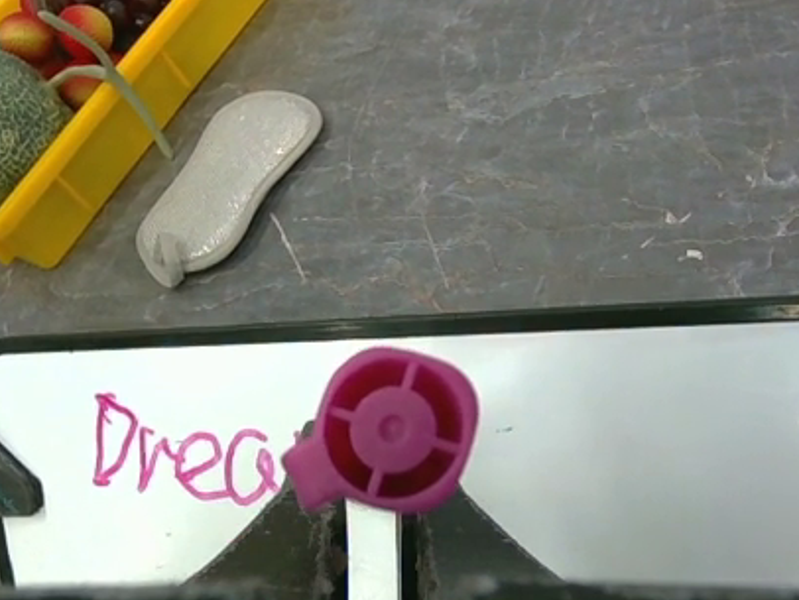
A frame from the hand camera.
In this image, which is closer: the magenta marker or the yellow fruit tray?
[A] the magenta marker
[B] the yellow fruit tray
A
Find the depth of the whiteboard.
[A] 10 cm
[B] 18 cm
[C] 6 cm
B
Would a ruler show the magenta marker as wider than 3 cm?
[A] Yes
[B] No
B
